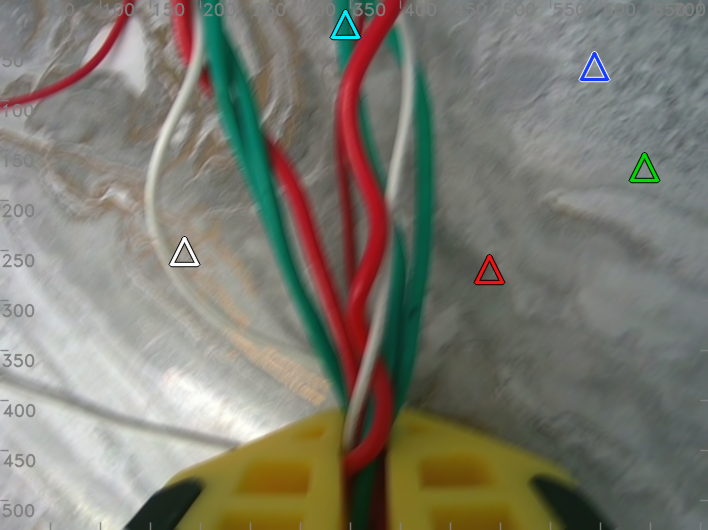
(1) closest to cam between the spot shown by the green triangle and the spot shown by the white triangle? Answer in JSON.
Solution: {"value": "spot shown by the green triangle"}
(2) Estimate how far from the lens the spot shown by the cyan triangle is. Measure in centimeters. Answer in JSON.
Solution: {"value_cm": 9.3}
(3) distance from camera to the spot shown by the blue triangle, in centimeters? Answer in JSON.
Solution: {"value_cm": 8.4}
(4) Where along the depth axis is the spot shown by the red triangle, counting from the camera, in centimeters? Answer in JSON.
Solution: {"value_cm": 8.9}
